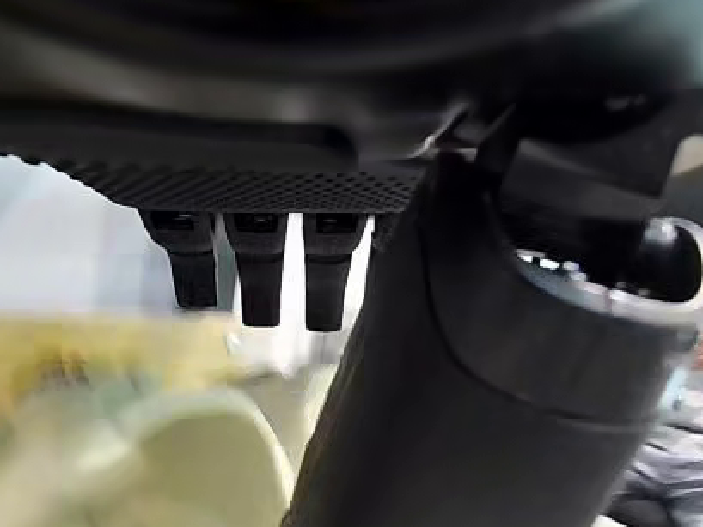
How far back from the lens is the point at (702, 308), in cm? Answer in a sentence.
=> From where the picture was taken, the point at (702, 308) is about 5.6 centimeters away.
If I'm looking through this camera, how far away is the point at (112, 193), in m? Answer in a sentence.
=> The estimated depth of the point at (112, 193) from the camera is 0.085 meters.
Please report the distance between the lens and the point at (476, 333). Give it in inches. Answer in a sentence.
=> In camera coordinates, the point at (476, 333) has a depth of 2.2 inches.
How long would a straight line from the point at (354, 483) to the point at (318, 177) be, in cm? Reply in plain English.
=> Straight-line distance, the point at (354, 483) to the point at (318, 177): 4.3 centimeters.
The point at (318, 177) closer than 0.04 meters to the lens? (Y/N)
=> N
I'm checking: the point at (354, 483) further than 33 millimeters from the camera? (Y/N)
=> Y
